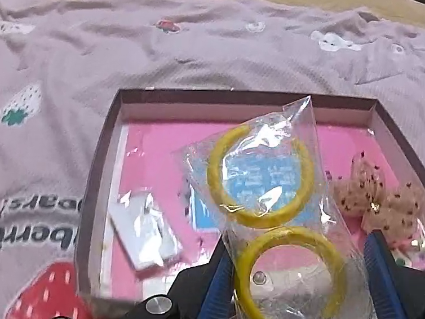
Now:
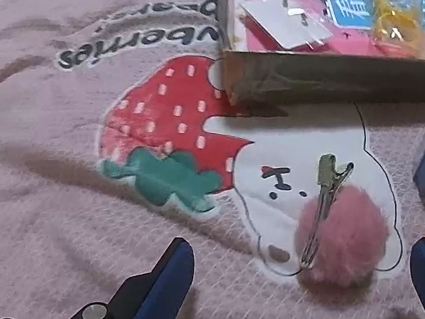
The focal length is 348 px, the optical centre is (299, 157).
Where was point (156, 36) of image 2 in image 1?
[43, 234]
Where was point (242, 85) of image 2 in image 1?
[98, 310]
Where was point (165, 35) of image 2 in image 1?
[49, 234]
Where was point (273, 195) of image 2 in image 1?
out of view
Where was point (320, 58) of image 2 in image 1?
hidden
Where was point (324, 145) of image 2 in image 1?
out of view
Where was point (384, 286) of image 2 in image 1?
out of view
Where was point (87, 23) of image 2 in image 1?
out of view
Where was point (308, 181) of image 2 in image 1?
out of view
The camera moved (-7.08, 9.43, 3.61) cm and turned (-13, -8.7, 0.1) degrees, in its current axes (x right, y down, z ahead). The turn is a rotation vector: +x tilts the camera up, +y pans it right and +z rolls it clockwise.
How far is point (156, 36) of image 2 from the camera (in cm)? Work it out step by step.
Same point in image 1: (43, 234)
Lens distortion: too large to triangulate
Estimated depth: about 22.2 cm
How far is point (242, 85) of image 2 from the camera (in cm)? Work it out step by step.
Same point in image 1: (98, 310)
Lens distortion: too large to triangulate
Estimated depth: about 18.4 cm
